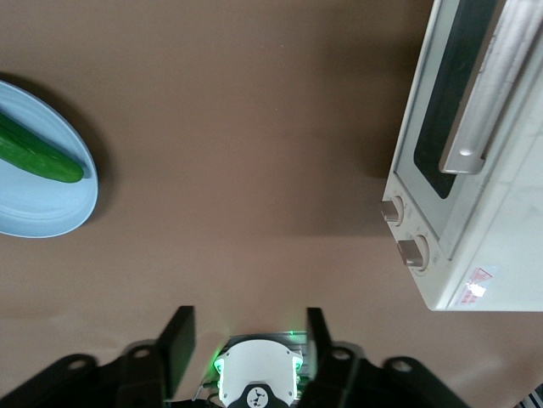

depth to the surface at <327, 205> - 19.2in
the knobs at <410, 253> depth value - 13.1in
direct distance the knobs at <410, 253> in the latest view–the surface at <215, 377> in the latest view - 23.2in
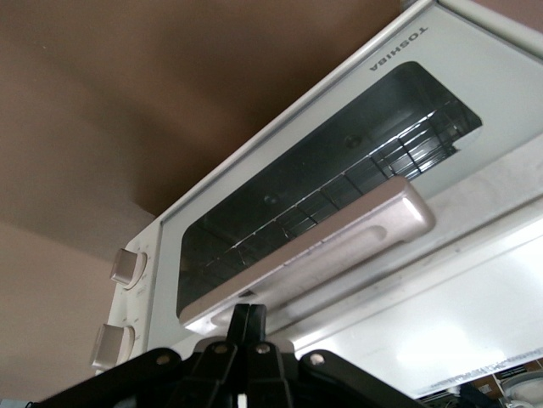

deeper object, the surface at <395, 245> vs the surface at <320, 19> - the surface at <320, 19>
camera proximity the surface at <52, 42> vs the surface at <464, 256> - the surface at <464, 256>
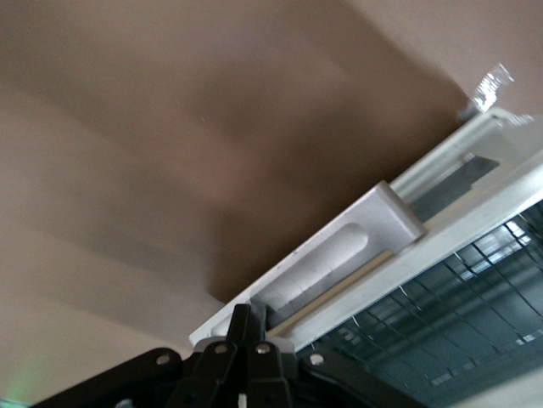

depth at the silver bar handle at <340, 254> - 7.5in
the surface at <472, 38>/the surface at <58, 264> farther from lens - the surface at <58, 264>
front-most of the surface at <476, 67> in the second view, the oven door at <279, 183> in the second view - the surface at <476, 67> in the second view
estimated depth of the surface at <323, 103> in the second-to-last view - 9.7in
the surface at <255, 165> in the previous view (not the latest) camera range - 10.3in
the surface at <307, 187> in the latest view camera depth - 11.9in
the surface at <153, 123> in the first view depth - 16.0in
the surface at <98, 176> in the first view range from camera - 17.4in
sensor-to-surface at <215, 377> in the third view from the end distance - 28.7in
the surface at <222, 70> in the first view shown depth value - 14.7in
